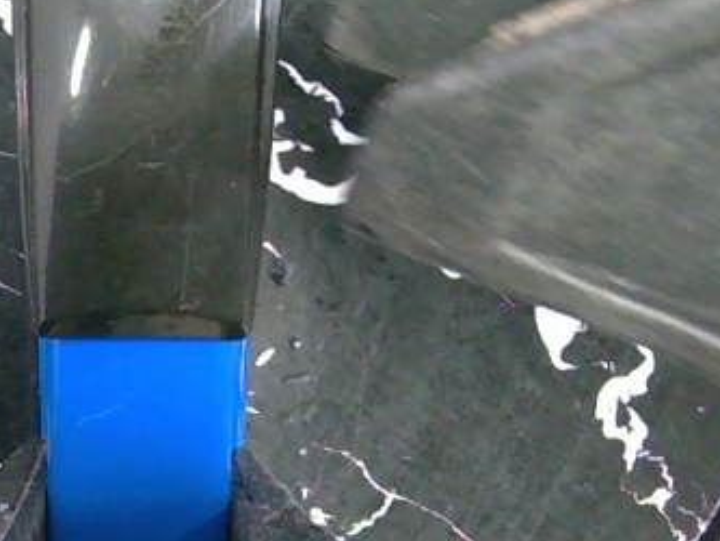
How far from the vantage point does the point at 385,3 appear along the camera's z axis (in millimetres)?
127

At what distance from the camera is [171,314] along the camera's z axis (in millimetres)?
103

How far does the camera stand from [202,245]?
0.330ft

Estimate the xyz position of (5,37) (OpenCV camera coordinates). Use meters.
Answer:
(-0.055, -0.037, 0.141)

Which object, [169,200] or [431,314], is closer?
[169,200]

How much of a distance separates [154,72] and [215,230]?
0.018 metres

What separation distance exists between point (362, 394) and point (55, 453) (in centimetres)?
8.9

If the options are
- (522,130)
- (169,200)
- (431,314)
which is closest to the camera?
(522,130)

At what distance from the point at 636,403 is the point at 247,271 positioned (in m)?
0.152

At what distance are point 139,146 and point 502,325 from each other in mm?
124

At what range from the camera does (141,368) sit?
0.105m

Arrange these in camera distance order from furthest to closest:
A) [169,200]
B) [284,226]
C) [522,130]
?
[284,226]
[169,200]
[522,130]

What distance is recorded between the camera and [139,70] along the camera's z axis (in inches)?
3.68

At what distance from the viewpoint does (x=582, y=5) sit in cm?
8.0

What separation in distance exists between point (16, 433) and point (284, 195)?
6.4 centimetres

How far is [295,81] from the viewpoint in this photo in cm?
17.0

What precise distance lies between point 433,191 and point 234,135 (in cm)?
2.7

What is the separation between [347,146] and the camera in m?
0.179

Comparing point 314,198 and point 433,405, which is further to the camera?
point 433,405

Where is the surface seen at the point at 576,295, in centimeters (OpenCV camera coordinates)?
(1.7, 0.2, 8.4)

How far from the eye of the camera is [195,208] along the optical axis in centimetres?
9.9

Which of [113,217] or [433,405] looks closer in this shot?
[113,217]

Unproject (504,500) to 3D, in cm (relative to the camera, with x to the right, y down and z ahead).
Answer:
(3.1, 5.1, 21.4)
